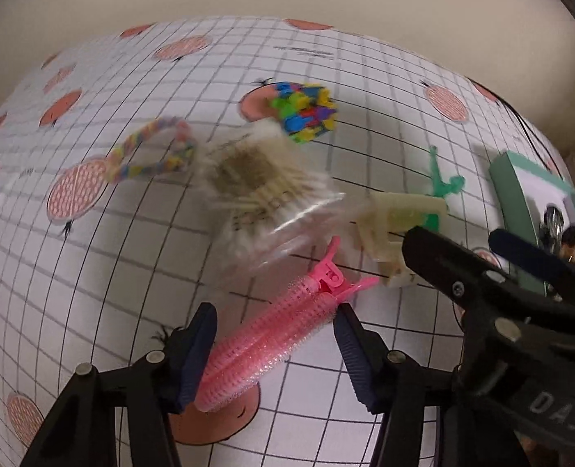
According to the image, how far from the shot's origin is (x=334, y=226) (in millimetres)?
152

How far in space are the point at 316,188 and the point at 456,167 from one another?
0.508 feet

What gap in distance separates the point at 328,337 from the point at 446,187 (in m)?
0.13

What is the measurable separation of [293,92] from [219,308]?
0.453ft

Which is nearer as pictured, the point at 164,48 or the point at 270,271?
the point at 270,271

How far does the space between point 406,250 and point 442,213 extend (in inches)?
1.98

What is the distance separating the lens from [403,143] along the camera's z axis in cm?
18.6

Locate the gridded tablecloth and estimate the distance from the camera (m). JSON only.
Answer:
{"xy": [68, 270], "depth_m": 0.126}

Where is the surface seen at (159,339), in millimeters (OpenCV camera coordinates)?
(-71, 59, 119)

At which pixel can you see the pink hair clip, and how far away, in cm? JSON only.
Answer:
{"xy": [274, 339], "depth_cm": 10.2}

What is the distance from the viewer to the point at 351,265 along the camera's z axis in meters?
0.14

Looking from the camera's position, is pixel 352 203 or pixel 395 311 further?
pixel 352 203

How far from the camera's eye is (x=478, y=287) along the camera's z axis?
6.5 centimetres

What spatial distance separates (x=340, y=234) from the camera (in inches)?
5.92

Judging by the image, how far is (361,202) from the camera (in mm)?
160

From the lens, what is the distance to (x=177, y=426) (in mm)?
100

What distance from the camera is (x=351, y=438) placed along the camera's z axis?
105mm

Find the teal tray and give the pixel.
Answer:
(516, 191)

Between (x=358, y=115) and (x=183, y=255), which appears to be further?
(x=358, y=115)

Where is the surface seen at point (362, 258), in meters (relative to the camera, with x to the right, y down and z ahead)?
(0.045, 0.015, 0.146)
